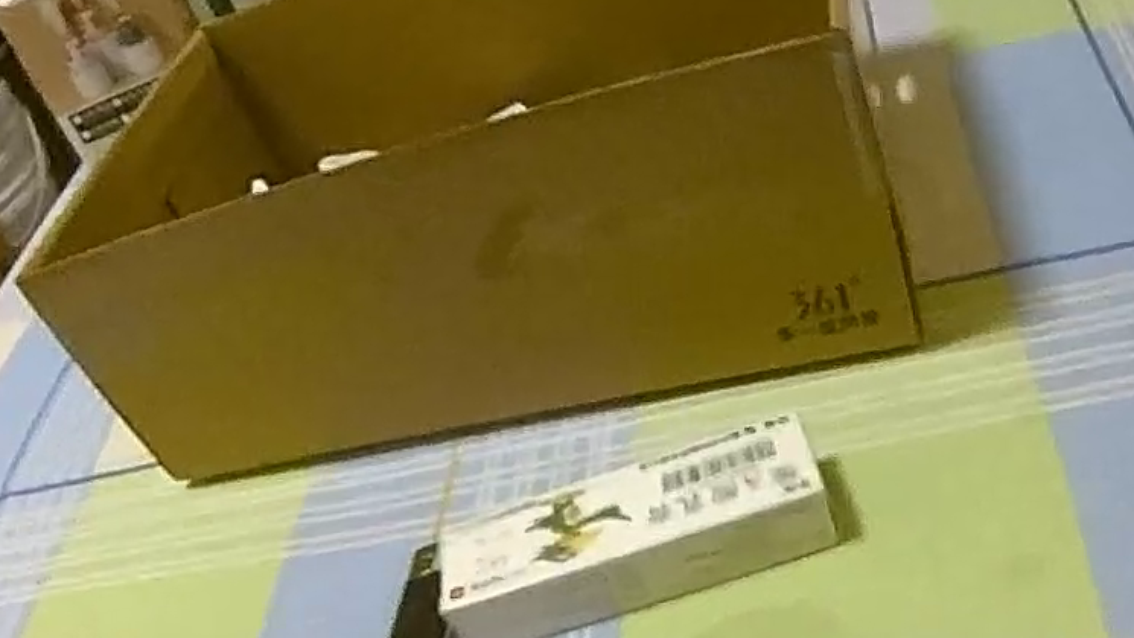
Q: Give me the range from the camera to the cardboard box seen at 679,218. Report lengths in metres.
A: Around 0.372 m.
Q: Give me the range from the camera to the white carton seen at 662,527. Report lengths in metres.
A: Around 0.354 m.
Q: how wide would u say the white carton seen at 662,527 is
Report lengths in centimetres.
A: Around 4.5 cm.
